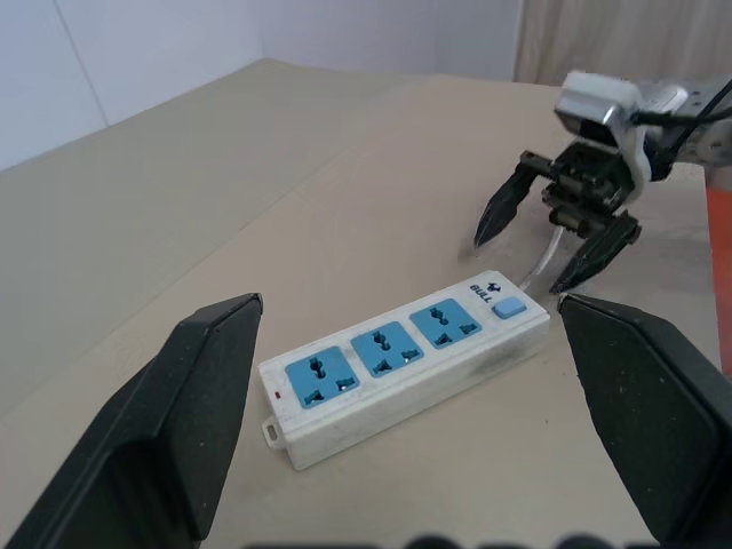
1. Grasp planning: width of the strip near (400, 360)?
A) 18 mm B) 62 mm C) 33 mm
B) 62 mm
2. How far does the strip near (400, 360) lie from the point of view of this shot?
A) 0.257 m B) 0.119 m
A) 0.257 m
